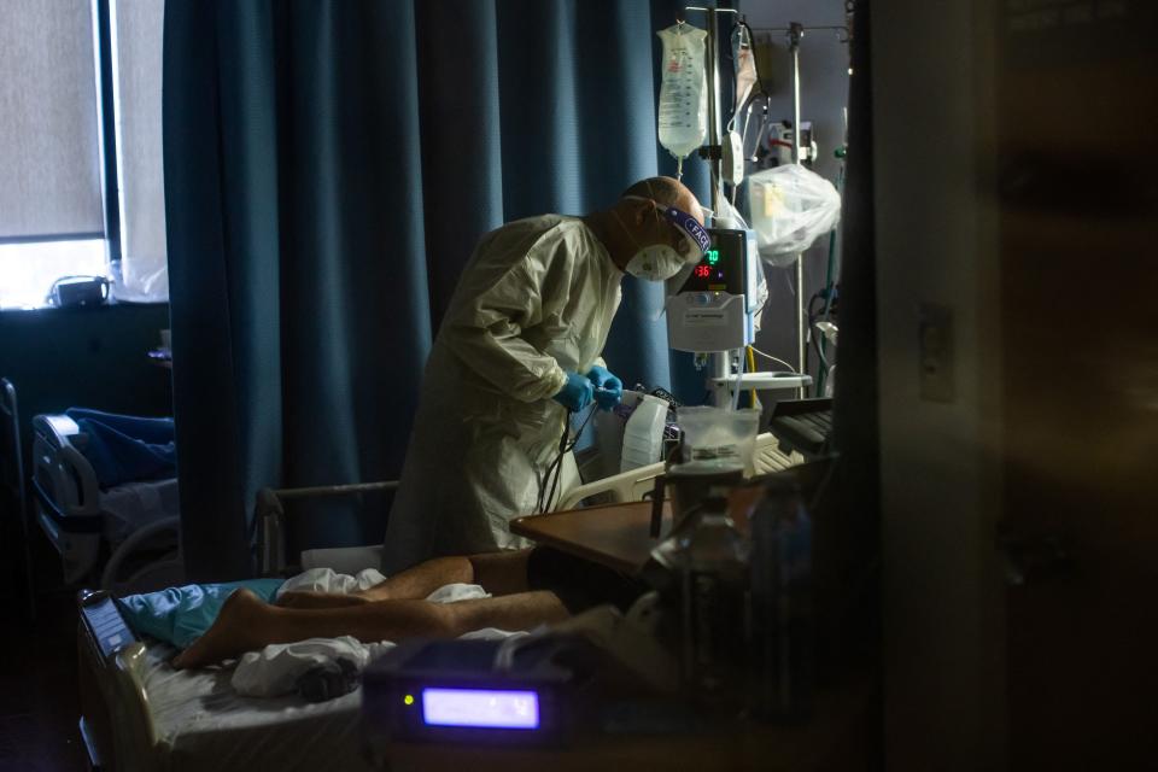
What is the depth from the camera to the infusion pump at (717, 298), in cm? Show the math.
Opposite edges: (711, 228), (711, 354)
Actual size across the view ≈ 33.2 cm
Size in pixels = 354 - 228 = 126 px
Focal length ≈ 1190 px
Depth = focal length × actual size / size in pixels = 1190 × 33.2 / 126 = 313.6 cm
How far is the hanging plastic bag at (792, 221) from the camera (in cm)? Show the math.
Opposite edges: (789, 163), (789, 265)
Actual size across the view ≈ 30.7 cm
Size in pixels = 265 - 163 = 102 px
Depth = focal length × actual size / size in pixels = 1190 × 30.7 / 102 = 358.2 cm
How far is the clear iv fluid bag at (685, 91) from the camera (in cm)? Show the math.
Opposite edges: (682, 23), (682, 159)
Actual size across the view ≈ 40.3 cm
Size in pixels = 159 - 23 = 136 px
Depth = focal length × actual size / size in pixels = 1190 × 40.3 / 136 = 352.6 cm
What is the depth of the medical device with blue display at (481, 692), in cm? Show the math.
Opposite edges: (361, 692), (573, 692)
Actual size across the view ≈ 22.1 cm
Size in pixels = 573 - 361 = 212 px
Depth = focal length × actual size / size in pixels = 1190 × 22.1 / 212 = 124.1 cm
